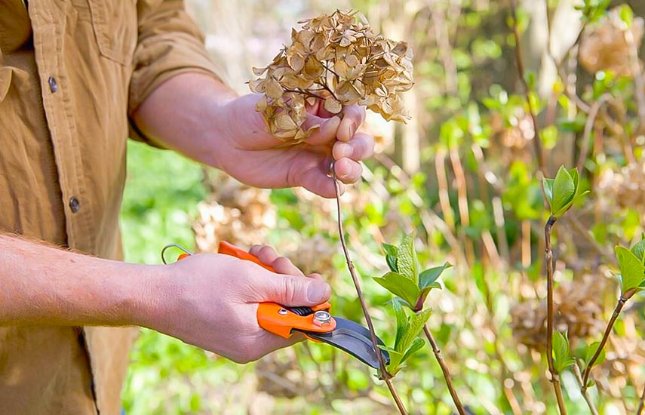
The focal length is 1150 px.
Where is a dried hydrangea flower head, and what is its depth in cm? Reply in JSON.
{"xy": [332, 74], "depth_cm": 93.8}
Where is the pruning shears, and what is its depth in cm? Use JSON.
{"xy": [306, 318], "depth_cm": 90.5}
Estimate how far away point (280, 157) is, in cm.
109.0
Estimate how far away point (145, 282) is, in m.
0.894
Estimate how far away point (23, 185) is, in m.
1.013
